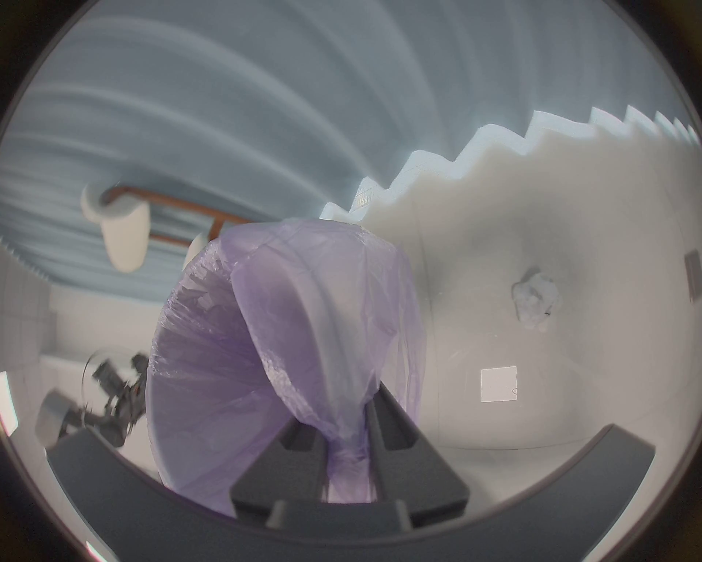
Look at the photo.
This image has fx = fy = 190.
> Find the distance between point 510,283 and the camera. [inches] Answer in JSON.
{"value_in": 13.2}
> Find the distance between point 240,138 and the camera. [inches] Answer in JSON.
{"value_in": 12.6}
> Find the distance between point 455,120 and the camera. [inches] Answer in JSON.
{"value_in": 12.4}
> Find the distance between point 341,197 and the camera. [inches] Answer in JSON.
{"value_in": 22.8}
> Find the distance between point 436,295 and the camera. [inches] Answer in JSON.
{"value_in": 17.5}
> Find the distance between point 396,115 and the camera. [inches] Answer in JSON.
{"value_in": 14.6}
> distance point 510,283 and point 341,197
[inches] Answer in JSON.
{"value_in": 20.9}
